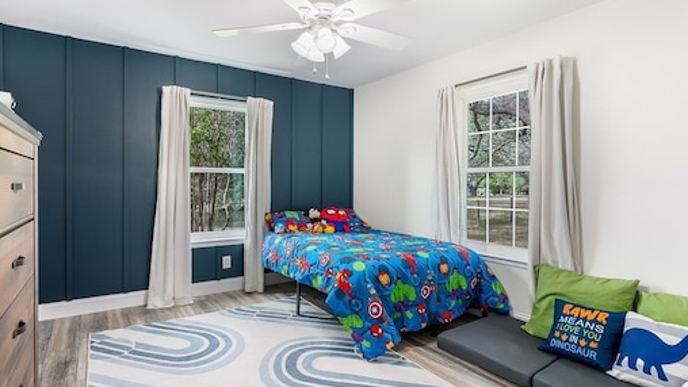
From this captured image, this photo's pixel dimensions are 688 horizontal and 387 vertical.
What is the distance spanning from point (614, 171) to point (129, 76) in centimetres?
413

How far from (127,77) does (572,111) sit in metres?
3.86

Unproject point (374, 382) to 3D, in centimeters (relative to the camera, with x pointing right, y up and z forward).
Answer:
(18, -117, 229)

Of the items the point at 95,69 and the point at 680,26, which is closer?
the point at 680,26

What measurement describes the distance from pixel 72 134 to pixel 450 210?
3578mm

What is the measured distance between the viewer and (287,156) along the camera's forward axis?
442 centimetres

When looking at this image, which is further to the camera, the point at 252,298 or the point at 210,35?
the point at 252,298

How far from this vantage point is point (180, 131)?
3.57 meters

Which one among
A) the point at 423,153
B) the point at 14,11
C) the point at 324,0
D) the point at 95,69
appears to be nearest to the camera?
the point at 324,0

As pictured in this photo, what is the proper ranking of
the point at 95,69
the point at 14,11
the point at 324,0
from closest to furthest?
the point at 324,0 → the point at 14,11 → the point at 95,69

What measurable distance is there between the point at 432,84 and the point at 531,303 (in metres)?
2.29

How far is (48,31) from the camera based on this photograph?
2986mm

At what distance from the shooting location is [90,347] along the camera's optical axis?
8.37 ft

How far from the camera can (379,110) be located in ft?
15.2

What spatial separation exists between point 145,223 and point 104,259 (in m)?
0.47

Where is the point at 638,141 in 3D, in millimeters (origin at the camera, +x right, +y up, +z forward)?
(1969, 352, 2627)

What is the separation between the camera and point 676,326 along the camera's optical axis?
2.20 meters

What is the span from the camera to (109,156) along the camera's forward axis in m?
3.32

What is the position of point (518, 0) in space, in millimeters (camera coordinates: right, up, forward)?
(1220, 1368, 2698)

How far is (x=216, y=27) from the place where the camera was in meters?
2.99

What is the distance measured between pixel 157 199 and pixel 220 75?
1.49 metres

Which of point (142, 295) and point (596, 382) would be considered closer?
point (596, 382)

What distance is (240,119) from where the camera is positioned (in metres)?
4.17
